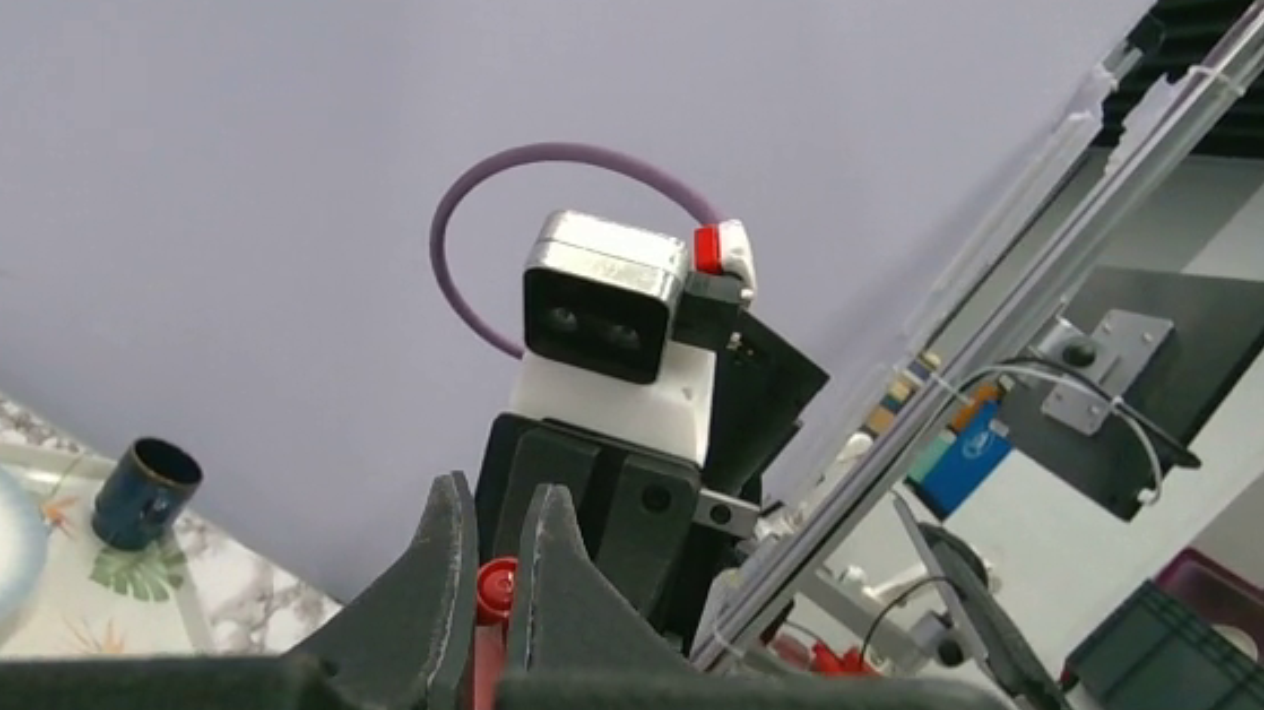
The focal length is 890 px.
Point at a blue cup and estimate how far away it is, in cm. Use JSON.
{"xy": [150, 485], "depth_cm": 70.6}
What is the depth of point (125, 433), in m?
0.876
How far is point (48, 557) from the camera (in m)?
0.676
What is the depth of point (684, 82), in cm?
79.8
